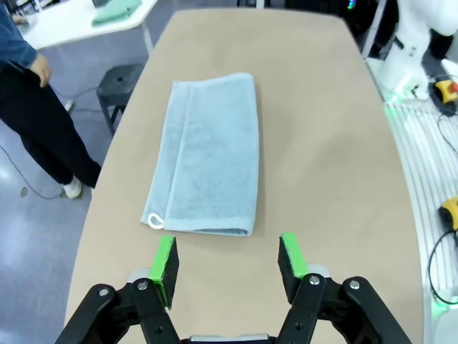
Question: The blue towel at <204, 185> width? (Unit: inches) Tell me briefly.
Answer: Probably around 7.3 inches.

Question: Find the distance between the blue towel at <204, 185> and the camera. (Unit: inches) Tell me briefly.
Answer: Somewhere near 17.3 inches.

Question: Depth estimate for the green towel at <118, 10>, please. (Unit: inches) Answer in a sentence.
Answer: I'd estimate 30.9 inches.

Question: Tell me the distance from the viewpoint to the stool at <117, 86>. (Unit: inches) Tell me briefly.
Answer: Close to 51.0 inches.

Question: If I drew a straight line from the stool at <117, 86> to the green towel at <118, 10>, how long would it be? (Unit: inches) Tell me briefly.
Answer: Approximately 22.2 inches.

